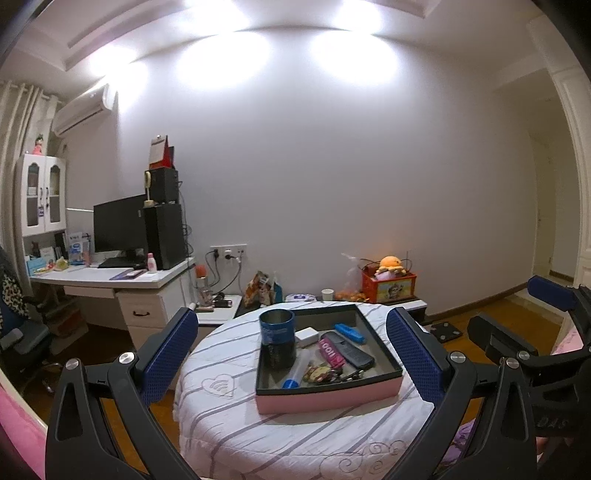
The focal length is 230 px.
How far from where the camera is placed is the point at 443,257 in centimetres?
153.8

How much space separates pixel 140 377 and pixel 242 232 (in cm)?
142.2

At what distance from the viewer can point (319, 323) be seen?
21.79 inches

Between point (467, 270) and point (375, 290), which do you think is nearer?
point (375, 290)

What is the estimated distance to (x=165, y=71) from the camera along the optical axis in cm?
122.4

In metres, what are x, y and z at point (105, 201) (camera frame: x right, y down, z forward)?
(-1.474, -0.328, 1.355)

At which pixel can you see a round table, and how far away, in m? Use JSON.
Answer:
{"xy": [236, 417], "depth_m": 0.273}

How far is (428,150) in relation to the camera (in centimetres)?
141.3

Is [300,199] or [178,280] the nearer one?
[178,280]

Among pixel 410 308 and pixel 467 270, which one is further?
pixel 467 270

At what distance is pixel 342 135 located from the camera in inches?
54.35

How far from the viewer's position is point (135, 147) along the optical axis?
4.306 ft

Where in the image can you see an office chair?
(18, 332)

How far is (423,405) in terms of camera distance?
244mm

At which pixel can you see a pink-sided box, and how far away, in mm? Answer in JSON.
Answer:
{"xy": [328, 397], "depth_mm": 280}

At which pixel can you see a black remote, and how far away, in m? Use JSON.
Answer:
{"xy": [351, 350], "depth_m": 0.383}

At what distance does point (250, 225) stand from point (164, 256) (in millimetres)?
580

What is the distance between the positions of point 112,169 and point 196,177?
0.797 metres

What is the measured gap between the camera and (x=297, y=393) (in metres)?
0.279

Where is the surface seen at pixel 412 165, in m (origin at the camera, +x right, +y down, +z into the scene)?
(0.893, -0.562, 1.426)

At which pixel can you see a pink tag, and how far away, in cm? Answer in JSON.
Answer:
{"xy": [330, 350], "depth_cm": 40.1}

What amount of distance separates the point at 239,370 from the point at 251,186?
1.194 m

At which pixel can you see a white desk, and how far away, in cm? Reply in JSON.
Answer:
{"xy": [108, 274], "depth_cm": 104.3}
